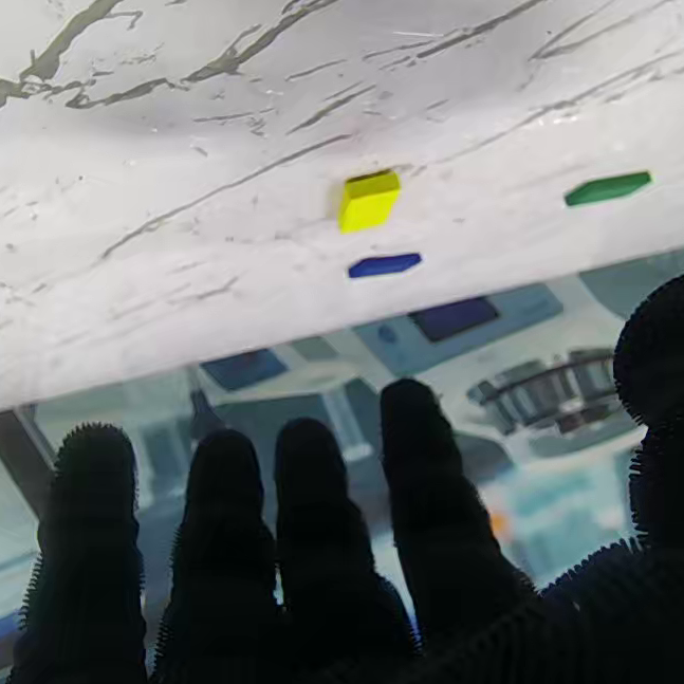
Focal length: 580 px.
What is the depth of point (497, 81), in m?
0.15
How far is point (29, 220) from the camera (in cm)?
15.6
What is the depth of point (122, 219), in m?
0.17
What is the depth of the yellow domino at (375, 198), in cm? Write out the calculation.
Actual span ~ 2.2 cm
Endpoints: (338, 208), (399, 193)
Span in the image = sqrt((399 - 338)**2 + (208 - 193)**2) = 63 px
Distance = focal length * actual span / span in the image = 580 * 2.2 / 63 = 20.3 cm
